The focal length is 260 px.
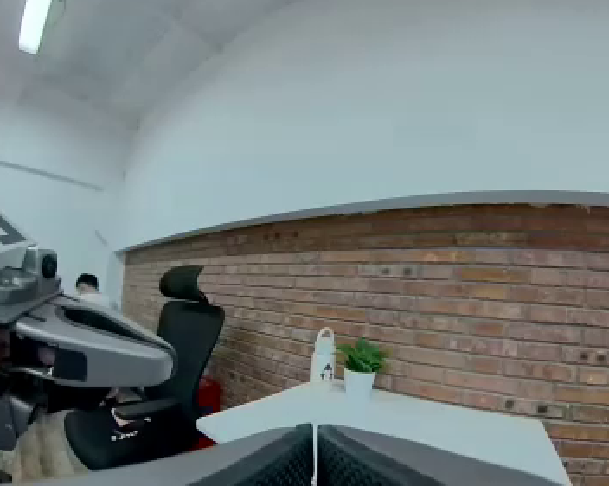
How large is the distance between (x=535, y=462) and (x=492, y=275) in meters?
0.576

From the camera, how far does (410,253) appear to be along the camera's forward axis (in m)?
0.934

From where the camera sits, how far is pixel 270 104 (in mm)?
1403

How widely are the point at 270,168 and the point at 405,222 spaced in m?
0.684

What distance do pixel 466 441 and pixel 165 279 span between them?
56.33 inches

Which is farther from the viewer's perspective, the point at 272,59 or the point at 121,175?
the point at 121,175

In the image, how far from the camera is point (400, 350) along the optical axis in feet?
2.810

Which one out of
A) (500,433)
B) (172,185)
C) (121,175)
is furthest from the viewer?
(121,175)

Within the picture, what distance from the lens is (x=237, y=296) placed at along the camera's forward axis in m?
1.420

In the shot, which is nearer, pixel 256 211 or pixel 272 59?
pixel 256 211

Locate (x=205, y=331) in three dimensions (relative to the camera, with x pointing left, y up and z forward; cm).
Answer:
(46.5, -39.6, 111.8)

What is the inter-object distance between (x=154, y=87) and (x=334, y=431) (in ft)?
11.874

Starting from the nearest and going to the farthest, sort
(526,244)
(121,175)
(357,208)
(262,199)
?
(526,244) → (357,208) → (262,199) → (121,175)

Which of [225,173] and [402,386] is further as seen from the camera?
[225,173]

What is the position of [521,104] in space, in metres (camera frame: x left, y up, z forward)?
(-0.706, 0.496, 0.689)

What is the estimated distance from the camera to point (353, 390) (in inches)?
29.94

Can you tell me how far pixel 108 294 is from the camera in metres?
2.517

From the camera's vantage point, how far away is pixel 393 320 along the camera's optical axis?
0.904 metres

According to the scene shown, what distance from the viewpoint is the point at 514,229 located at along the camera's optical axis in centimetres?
74.3

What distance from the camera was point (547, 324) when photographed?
1.983 ft

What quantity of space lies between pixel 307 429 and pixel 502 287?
90.5 cm

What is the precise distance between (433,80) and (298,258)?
0.941 meters

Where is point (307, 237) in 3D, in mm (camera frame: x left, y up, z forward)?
(-12, 25, 1235)
